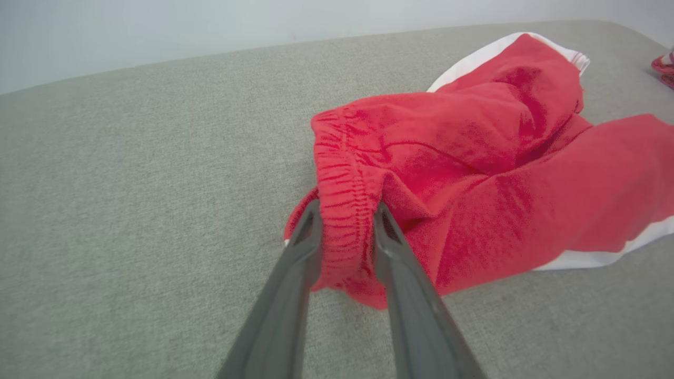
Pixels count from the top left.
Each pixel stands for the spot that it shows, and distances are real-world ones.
Checking: how far is the point at (329, 359) from the point at (587, 278)?
=> 17.1 centimeters
Check if the point at (396, 21) is closer to camera than the point at (174, 299). Return a boolean.
=> false
How far away from the viewer does the point at (87, 203) sit?
=> 16.0 centimeters
Camera-wise, the point at (587, 278) or the point at (329, 359), which is closer?
=> the point at (329, 359)
How far is the point at (87, 265) from me, looking through this camera?
=> 13.9 centimeters
